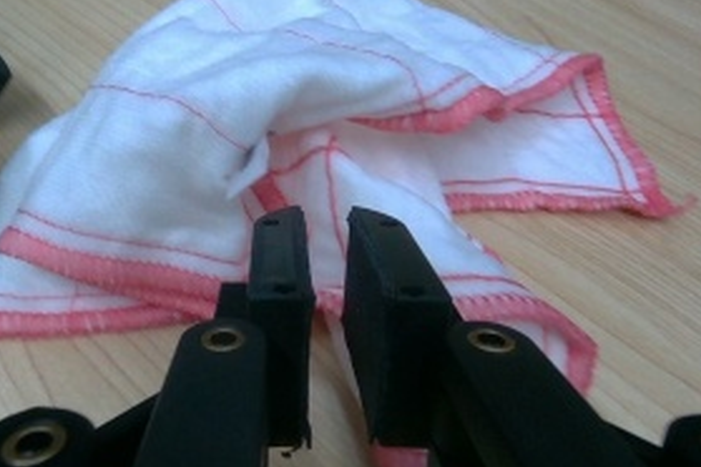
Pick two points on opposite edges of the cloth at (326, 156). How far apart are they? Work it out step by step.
Real size: about 19.4 cm
Endpoints: (37, 132), (658, 185)
Apparent size = sqrt((658 - 37)^2 + (185 - 132)^2) = 623 px
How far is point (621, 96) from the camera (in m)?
0.208
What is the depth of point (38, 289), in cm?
14.7
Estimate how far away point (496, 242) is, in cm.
16.9
